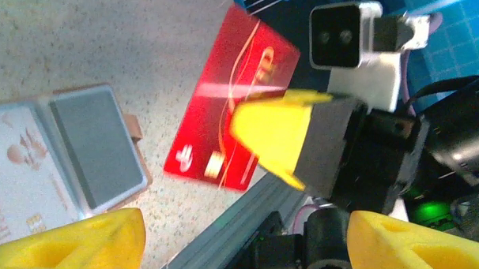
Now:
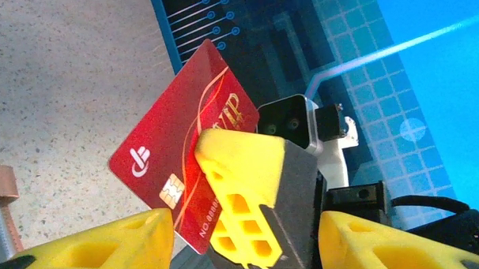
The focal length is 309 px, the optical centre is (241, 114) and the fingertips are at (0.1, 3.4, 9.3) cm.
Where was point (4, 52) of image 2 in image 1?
[117, 26]
